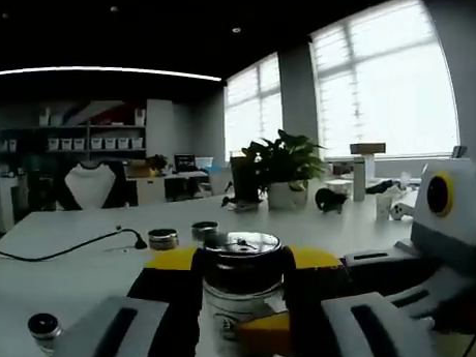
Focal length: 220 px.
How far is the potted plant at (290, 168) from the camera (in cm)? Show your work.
Real size ≈ 30.8 cm
Edges: (276, 139), (306, 201)
Apparent size = √((306 - 276)² + (201 - 139)²) = 69 px
Depth = focal length × real size / apparent size = 220 × 30.8 / 69 = 98.2 cm
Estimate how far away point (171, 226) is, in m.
0.752
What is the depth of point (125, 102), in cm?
462.0
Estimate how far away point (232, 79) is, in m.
4.291
